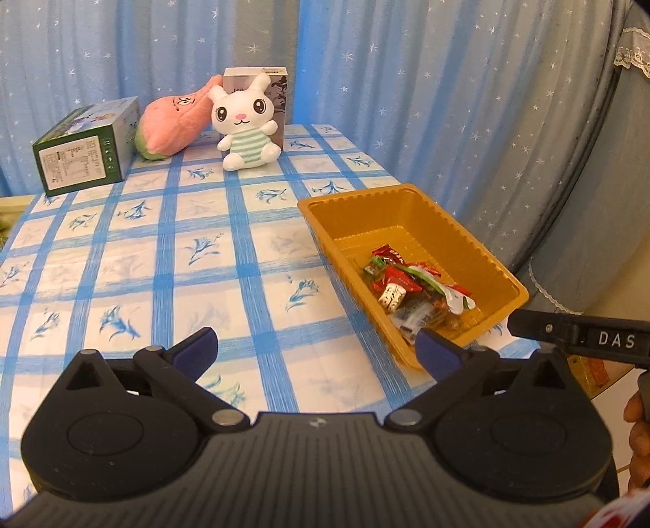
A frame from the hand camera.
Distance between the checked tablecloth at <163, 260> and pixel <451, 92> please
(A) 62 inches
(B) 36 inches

B

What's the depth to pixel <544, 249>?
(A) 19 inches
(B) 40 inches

B

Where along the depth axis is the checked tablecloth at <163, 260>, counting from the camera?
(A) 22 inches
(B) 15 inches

B

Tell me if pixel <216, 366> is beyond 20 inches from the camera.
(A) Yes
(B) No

B

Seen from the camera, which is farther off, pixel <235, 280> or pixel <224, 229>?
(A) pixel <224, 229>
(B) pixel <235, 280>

A

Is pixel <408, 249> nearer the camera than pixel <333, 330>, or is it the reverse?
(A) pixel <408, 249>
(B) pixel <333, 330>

B

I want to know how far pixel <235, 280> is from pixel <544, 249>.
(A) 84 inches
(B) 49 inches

B

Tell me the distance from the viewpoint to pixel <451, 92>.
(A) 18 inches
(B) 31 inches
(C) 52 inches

B

